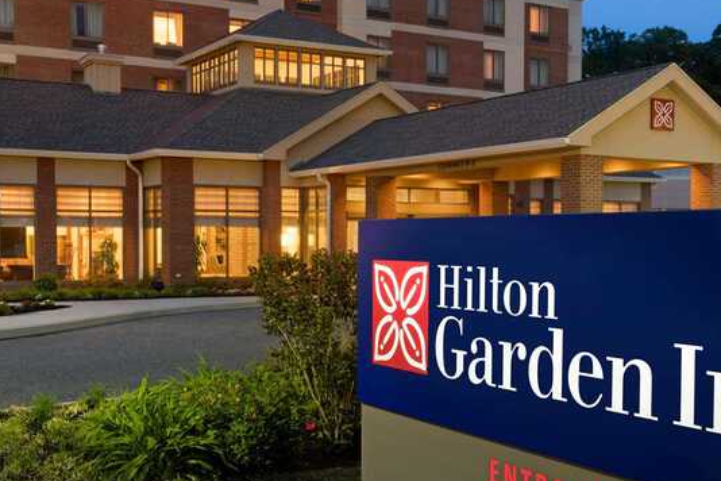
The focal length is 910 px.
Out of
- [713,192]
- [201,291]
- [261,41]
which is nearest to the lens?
[713,192]

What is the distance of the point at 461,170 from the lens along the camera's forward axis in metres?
29.2

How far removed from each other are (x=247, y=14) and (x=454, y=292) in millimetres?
48191

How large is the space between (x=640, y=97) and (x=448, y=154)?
225 inches

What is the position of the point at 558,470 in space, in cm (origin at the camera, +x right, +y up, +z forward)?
(110, -128, 500)

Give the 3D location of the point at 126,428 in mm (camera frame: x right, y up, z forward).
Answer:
(-2142, -1725, 8360)

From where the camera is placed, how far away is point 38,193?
34.3m

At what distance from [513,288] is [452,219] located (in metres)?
0.75

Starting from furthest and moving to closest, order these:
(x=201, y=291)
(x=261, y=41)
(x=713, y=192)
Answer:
(x=261, y=41)
(x=201, y=291)
(x=713, y=192)

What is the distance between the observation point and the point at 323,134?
35316 mm

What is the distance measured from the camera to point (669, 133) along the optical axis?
24.8 meters

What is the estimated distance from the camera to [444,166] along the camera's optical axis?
94.4 feet

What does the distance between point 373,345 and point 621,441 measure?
2.58 metres

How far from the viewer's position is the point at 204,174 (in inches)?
1334

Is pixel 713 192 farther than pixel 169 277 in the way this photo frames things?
No

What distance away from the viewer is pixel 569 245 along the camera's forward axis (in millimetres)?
4971

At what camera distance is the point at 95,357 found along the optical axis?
16.8 meters

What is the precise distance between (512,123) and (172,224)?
13.6 metres

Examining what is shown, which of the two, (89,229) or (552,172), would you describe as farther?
(89,229)

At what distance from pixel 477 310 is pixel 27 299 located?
82.3 ft

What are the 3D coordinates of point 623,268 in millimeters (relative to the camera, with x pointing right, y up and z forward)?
(1341, -141, 4611)

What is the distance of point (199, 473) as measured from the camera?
8058 millimetres
